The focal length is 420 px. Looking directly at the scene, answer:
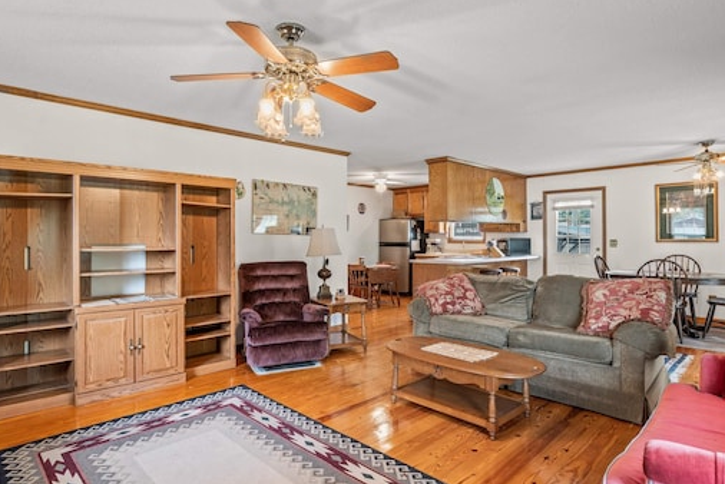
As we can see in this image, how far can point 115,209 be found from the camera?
3735mm

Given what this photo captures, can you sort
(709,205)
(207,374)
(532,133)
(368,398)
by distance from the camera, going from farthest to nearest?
(709,205), (532,133), (207,374), (368,398)

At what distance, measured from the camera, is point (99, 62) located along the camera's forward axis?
2736 millimetres

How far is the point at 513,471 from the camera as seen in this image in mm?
2249

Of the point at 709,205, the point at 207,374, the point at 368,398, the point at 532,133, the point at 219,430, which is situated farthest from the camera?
the point at 709,205

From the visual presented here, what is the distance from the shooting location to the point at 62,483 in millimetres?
2117

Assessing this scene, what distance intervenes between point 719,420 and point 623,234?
5669 millimetres

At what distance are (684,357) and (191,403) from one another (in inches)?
185

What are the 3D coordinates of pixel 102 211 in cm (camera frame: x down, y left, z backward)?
(-27, 227, -367)

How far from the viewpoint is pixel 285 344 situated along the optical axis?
391 centimetres

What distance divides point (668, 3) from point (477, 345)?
7.93 feet

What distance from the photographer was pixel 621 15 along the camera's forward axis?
2162mm

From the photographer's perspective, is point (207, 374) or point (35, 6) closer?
point (35, 6)

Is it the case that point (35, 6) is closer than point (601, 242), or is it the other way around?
point (35, 6)

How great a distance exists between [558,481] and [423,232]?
22.0 feet

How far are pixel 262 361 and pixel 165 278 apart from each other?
1.19 metres

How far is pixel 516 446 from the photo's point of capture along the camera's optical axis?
8.28ft

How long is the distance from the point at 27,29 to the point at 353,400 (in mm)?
3107

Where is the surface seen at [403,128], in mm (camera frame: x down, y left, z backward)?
(-1182, -423, -4379)

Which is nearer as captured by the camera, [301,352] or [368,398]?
[368,398]

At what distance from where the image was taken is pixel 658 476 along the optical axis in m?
1.07

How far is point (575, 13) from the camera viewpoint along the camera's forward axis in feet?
7.02

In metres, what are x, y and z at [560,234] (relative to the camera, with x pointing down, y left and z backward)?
(-0.14, -3.56, -7.56)
